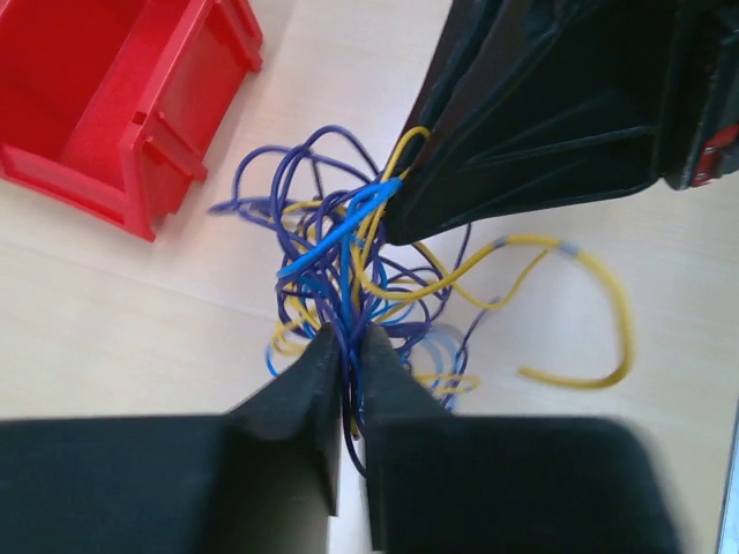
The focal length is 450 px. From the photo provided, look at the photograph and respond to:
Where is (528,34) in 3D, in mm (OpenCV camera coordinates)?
(32, -51, 92)

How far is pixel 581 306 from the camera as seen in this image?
0.274 m

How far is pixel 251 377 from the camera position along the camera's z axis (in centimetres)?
28.4

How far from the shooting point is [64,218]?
0.316m

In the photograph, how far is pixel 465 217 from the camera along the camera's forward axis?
14.2cm

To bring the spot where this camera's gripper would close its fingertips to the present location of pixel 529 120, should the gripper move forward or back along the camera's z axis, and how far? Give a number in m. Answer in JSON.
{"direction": "back", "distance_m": 0.036}

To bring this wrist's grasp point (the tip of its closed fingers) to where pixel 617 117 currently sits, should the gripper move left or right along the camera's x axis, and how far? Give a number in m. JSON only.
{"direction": "right", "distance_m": 0.066}

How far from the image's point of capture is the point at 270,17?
1.086 ft

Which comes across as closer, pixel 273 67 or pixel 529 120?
pixel 529 120

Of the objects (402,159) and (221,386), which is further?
(221,386)

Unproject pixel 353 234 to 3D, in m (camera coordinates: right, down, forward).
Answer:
(-0.006, -0.015, 0.137)

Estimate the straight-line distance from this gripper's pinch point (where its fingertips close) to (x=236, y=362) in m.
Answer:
0.163

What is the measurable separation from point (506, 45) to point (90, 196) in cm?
26.8

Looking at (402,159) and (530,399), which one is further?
(530,399)

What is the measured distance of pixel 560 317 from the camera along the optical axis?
274mm

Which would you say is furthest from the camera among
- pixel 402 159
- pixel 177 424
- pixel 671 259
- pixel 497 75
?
pixel 671 259

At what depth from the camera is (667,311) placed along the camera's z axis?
0.883 feet

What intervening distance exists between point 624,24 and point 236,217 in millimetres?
256

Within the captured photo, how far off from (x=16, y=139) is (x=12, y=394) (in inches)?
6.55

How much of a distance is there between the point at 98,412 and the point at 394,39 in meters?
0.322

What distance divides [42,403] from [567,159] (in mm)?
338

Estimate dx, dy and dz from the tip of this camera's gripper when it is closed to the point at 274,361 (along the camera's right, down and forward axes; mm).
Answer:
(-56, 33, 135)

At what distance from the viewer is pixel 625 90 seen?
10.8cm

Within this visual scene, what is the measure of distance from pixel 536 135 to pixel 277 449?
0.343 feet

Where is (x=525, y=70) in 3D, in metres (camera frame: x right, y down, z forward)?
(0.033, -0.046, 0.097)

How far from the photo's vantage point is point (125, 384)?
0.290 m

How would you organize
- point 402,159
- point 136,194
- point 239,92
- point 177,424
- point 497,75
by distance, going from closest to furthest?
point 177,424 < point 497,75 < point 402,159 < point 136,194 < point 239,92
